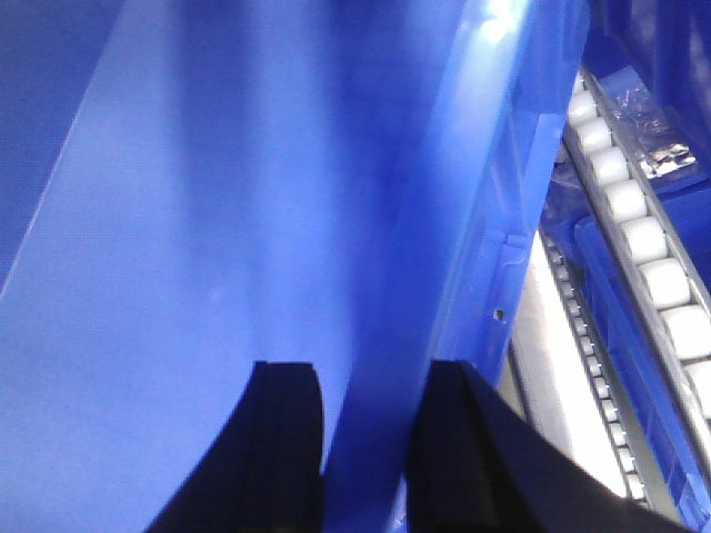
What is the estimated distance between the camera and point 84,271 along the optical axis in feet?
1.065

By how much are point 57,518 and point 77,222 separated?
167 millimetres

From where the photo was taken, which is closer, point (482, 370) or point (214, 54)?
point (482, 370)

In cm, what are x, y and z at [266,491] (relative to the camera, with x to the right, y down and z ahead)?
(-1.2, 3.2, 7.2)

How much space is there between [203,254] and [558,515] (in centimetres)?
26.7

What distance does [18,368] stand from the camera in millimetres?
326

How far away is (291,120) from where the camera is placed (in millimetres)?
306

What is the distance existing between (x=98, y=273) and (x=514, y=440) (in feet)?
0.969

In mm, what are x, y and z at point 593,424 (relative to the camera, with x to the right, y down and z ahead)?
(151, 112, 345)

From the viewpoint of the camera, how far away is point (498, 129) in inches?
5.05

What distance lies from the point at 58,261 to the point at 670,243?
399 mm

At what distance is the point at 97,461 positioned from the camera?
11.25 inches

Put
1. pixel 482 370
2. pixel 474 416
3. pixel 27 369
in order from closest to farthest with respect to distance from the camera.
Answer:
pixel 474 416, pixel 482 370, pixel 27 369

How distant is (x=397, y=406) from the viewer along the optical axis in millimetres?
101

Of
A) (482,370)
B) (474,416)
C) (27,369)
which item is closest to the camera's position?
(474,416)

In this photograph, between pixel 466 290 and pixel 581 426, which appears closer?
pixel 466 290

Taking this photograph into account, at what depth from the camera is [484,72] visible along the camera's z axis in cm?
12.8

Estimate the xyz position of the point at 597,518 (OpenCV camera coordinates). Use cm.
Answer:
(2.8, 3.1, 6.3)

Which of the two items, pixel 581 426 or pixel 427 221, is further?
pixel 581 426

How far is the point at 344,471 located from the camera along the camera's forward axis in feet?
0.324

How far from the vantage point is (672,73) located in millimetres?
395

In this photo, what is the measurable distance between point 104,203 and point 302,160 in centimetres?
13.2

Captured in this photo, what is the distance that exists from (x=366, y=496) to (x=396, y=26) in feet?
1.005
